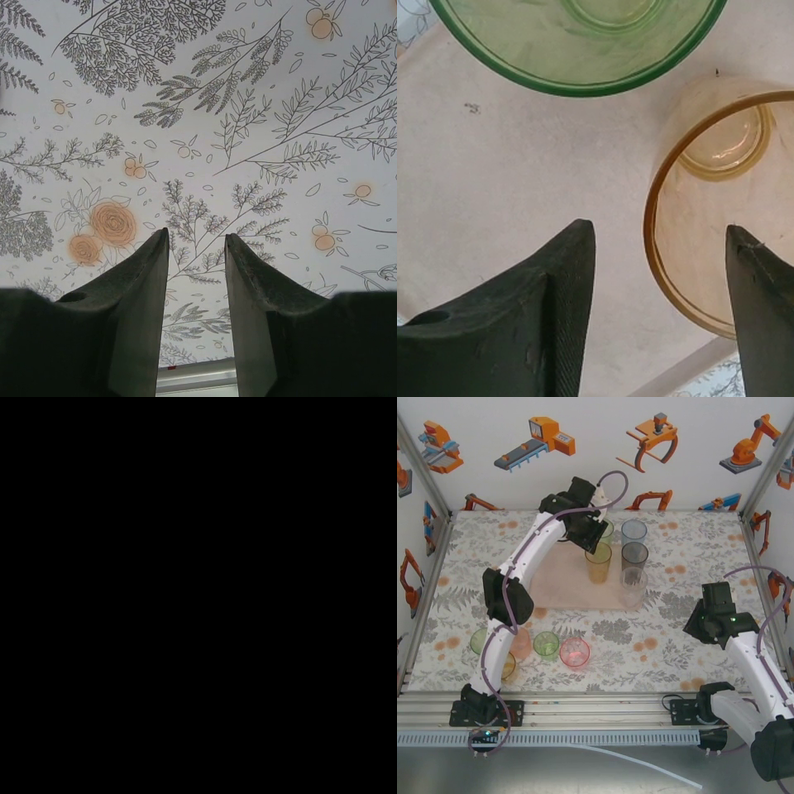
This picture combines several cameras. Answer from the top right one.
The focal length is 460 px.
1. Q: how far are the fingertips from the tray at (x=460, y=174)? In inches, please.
6.9 inches
